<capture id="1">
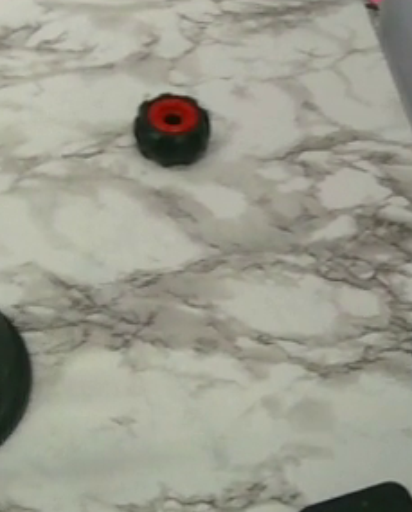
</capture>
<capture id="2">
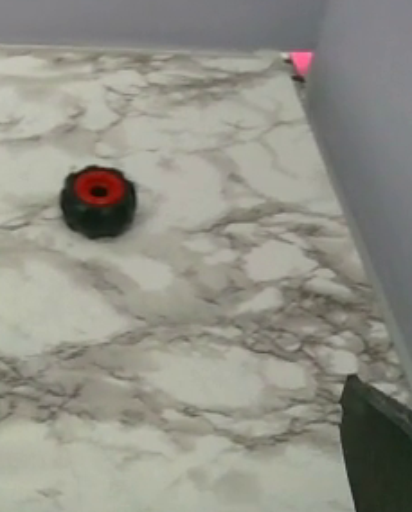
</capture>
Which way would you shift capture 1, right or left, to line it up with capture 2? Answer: left
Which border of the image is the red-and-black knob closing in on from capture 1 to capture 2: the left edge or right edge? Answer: left edge
